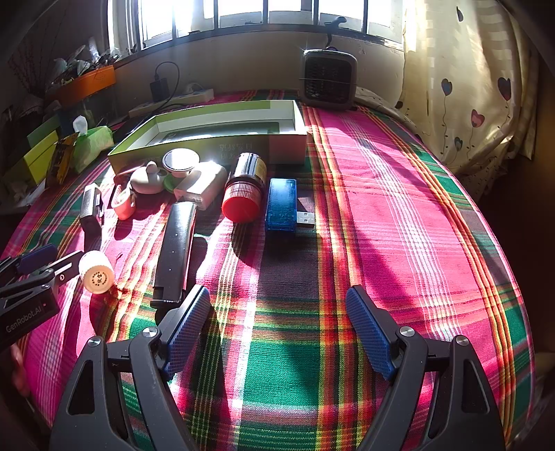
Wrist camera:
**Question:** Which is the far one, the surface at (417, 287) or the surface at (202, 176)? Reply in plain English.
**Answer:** Checking the surface at (417, 287) against the surface at (202, 176), the farther from the camera turns out to be the surface at (202, 176).

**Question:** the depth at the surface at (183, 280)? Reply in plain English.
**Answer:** The image puts the surface at (183, 280) at a depth of 11.6 cm.

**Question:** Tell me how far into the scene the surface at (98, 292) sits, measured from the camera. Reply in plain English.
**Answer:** The surface at (98, 292) lies at roughly 10.8 cm from the camera.

